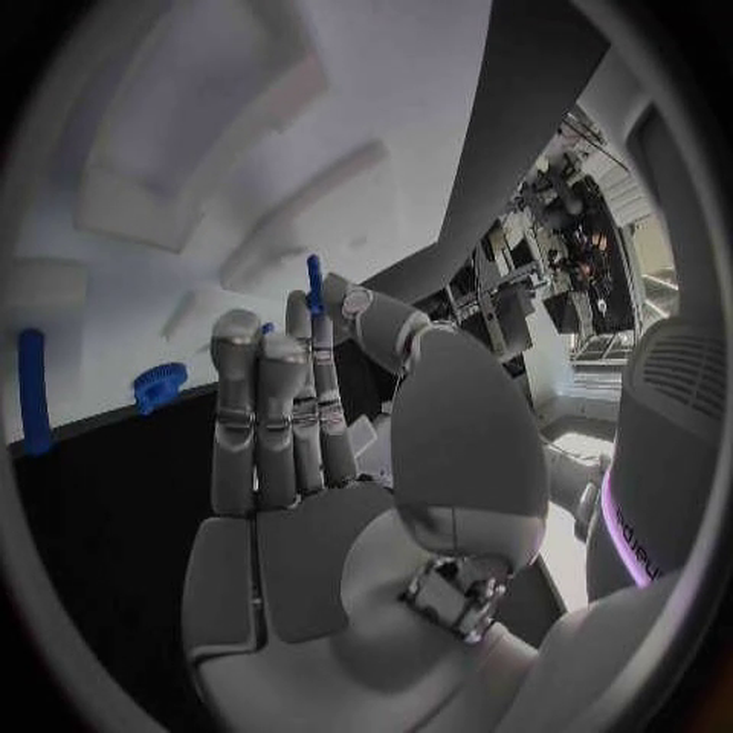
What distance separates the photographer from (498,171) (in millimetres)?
118

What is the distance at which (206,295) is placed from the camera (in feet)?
0.36

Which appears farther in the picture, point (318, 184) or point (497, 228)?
point (497, 228)

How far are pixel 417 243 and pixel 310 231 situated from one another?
13.7 cm

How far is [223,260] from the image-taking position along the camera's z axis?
0.304ft

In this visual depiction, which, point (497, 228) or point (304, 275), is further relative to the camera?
point (497, 228)

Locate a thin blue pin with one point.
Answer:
[313, 284]

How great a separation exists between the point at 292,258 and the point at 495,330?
1.21m

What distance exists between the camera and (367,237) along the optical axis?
145mm

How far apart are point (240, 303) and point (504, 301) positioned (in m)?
1.42

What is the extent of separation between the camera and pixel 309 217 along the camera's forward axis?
9.4 cm

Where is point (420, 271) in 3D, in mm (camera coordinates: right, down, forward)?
(98, -125, 318)

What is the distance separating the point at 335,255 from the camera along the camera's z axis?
0.15m

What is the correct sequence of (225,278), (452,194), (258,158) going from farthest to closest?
(452,194) → (225,278) → (258,158)

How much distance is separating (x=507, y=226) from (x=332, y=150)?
1.43 metres

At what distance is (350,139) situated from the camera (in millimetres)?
65

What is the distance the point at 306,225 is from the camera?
0.10 meters

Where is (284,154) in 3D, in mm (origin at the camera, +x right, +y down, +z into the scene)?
(-29, -65, 59)
